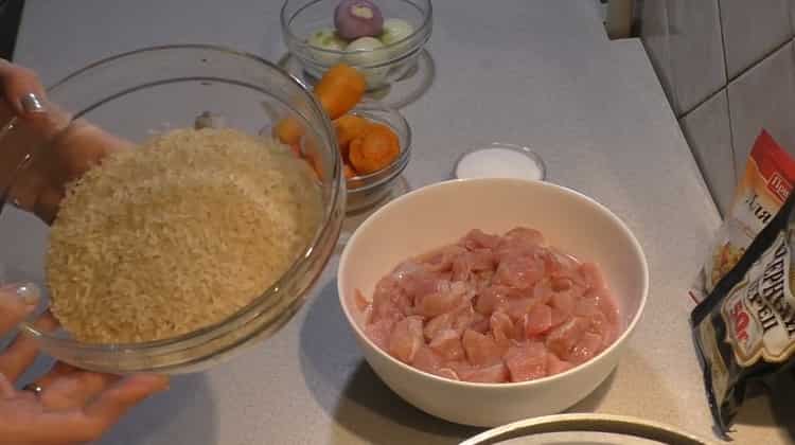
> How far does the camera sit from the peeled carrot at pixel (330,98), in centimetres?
Around 107.5 cm.
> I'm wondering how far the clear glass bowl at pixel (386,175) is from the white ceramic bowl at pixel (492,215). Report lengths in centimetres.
Around 10.7 cm.
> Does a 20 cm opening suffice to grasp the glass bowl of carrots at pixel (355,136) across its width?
Yes.
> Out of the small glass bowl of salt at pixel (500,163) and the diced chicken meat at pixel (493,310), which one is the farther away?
The small glass bowl of salt.
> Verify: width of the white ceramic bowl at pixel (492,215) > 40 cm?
No.
